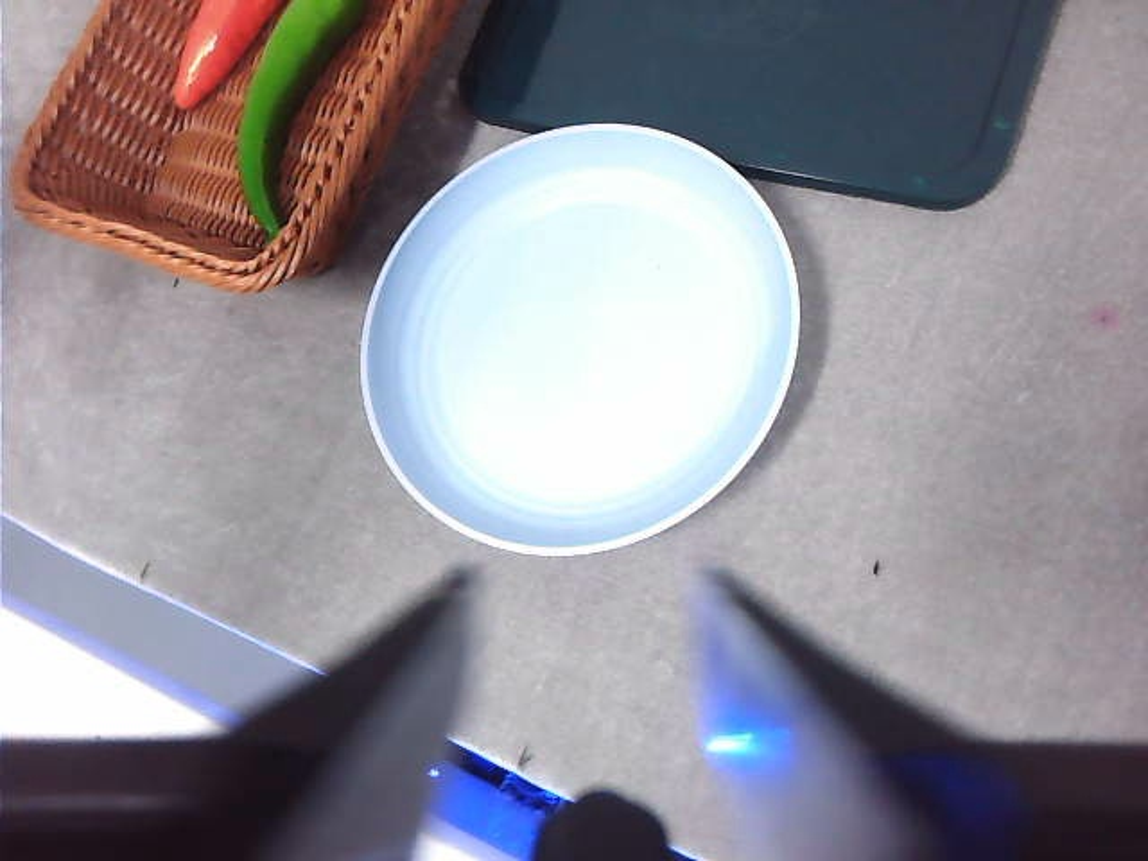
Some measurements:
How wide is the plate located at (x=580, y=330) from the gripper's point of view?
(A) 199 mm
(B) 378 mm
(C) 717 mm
(A) 199 mm
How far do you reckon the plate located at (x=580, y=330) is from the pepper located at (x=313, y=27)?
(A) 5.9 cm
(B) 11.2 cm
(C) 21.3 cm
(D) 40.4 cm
(C) 21.3 cm
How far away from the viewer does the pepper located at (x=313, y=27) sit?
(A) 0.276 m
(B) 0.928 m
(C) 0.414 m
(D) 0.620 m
(C) 0.414 m
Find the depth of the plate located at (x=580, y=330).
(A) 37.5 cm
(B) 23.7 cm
(A) 37.5 cm
